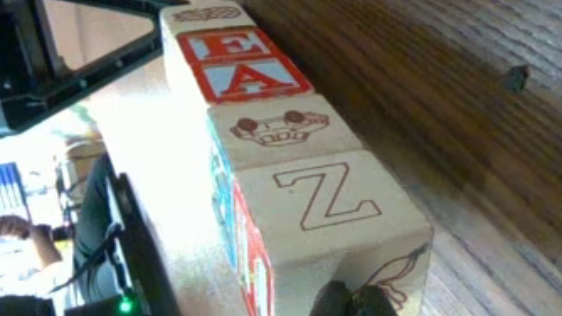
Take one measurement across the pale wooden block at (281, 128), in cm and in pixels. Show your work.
True span ≈ 2.8 cm
Opposite edges: (220, 139), (342, 118)
Span in the image = √((342 - 220)² + (139 - 118)²) = 124 px
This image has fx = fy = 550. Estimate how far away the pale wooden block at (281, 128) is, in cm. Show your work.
Depth = focal length × true span / span in the image = 550 × 2.8 / 124 = 12.4 cm
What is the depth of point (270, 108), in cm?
13.2
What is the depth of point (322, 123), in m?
0.125
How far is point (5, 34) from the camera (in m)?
0.197
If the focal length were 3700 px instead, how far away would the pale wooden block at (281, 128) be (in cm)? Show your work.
Depth = focal length × true span / span in the image = 3700 × 2.8 / 124 = 83.5 cm
